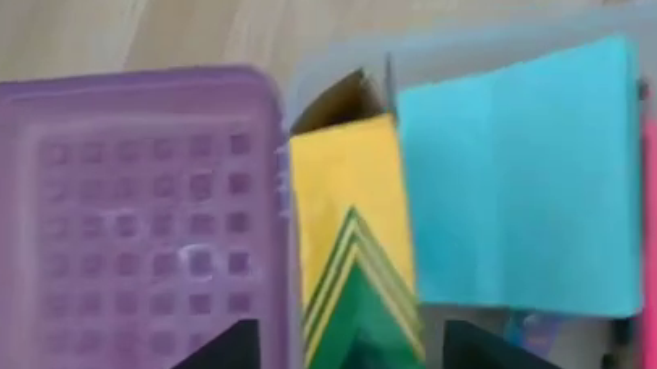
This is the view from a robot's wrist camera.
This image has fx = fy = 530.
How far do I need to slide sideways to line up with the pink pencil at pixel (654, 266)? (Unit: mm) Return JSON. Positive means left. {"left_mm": -105}
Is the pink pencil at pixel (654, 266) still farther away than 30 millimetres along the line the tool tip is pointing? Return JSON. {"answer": true}
